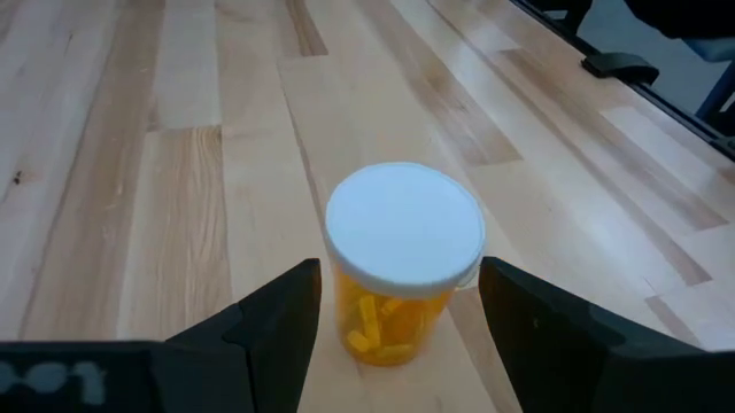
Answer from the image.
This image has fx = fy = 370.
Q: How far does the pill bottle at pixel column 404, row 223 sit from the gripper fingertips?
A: The pill bottle at pixel column 404, row 223 is located 0.017 metres from the end effector's fingertips.
